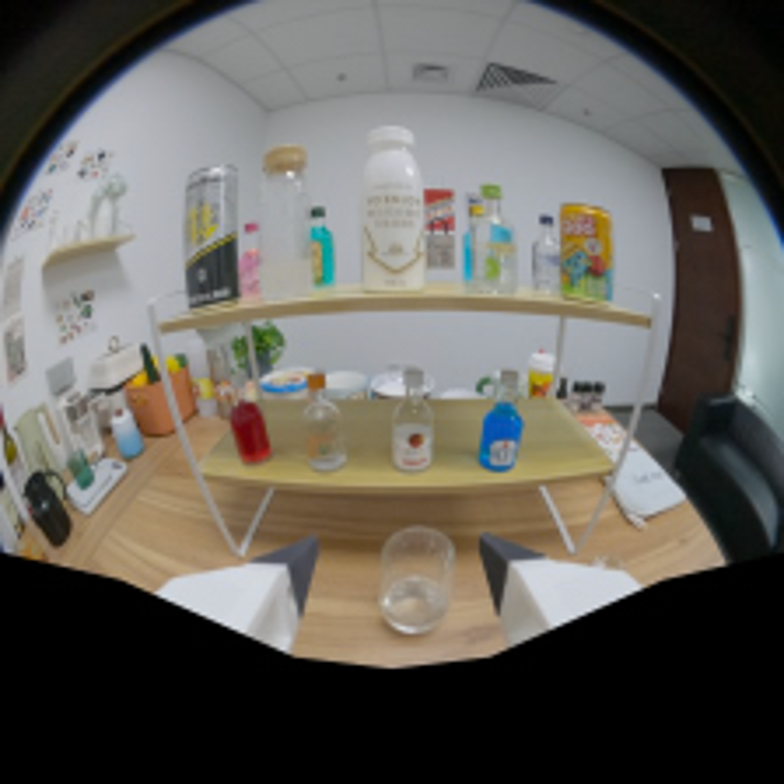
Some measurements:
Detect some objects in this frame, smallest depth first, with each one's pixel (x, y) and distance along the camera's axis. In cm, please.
1. black beverage can: [211, 194]; 18.7 cm
2. yellow beverage can: [586, 232]; 19.3 cm
3. white bottle: [393, 236]; 20.5 cm
4. clear drinking glass: [414, 582]; 20.9 cm
5. glass jar with lid: [285, 236]; 21.1 cm
6. clear glass bottle: [495, 267]; 21.6 cm
7. blue liquid bottle: [502, 428]; 27.0 cm
8. clear glass bottle: [414, 421]; 27.3 cm
9. clear glass bottle: [323, 425]; 27.6 cm
10. red liquid bottle: [250, 435]; 29.1 cm
11. clear glass bottle: [547, 250]; 29.2 cm
12. clear glass bottle: [250, 257]; 31.7 cm
13. clear glass bottle: [323, 267]; 32.1 cm
14. two-tier shelf rack: [554, 446]; 32.2 cm

